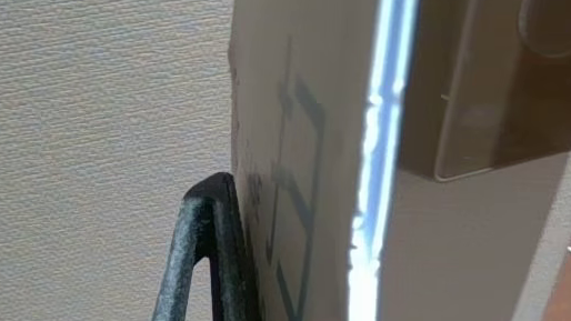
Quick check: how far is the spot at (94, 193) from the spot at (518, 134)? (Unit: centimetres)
12.3 centimetres
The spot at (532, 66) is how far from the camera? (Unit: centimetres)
21.3 centimetres
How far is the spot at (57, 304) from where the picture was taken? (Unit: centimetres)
20.3 centimetres
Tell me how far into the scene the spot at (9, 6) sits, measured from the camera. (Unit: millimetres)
159 millimetres
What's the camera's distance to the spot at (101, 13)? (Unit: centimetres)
17.0 centimetres
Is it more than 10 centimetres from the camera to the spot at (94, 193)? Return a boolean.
true
